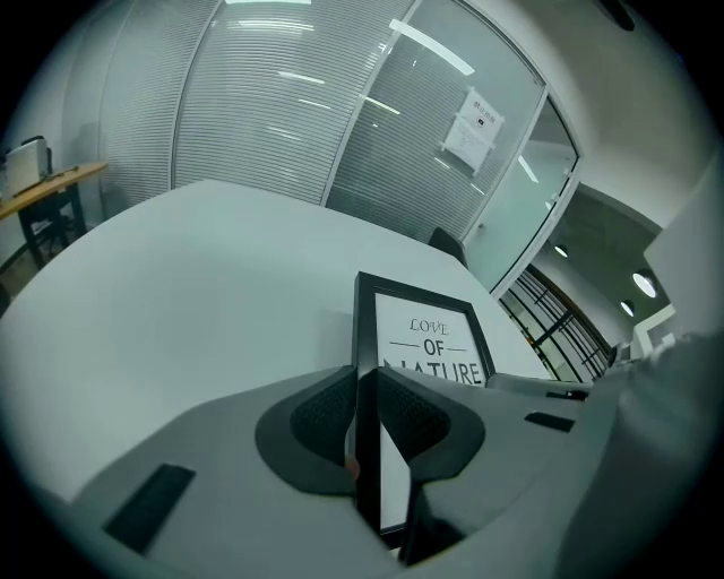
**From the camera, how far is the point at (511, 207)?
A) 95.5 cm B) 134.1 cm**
B

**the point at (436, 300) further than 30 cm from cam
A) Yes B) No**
B

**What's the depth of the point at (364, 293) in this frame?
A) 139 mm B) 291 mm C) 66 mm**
A

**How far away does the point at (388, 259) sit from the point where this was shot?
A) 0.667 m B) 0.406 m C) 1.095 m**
B

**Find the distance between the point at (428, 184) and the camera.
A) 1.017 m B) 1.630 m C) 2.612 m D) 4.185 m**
A

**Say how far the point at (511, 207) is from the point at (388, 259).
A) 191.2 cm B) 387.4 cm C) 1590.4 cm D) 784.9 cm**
A

